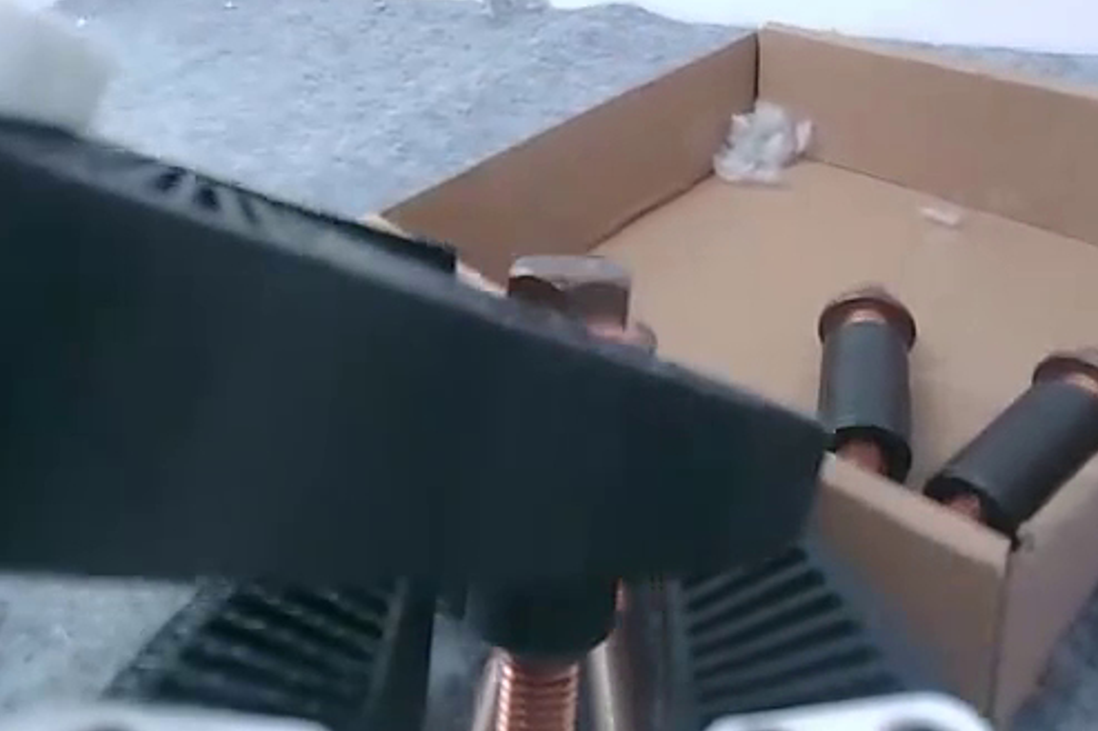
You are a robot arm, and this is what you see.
[INFO] required jaw opening for the small whitish scrap located at (767, 141): 22mm
[INFO] depth reading for the small whitish scrap located at (767, 141): 309mm
